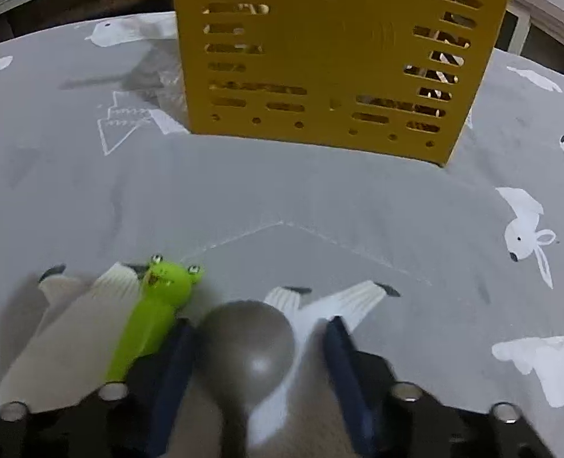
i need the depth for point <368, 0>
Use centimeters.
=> The depth is 12.4 centimeters.
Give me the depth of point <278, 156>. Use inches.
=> Approximately 7.1 inches.
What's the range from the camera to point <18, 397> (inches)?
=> Looks like 3.8 inches.
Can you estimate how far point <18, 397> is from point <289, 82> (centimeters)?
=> It comes to 18.4 centimeters.
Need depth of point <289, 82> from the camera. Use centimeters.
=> About 16.1 centimeters.
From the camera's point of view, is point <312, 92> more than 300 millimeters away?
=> no
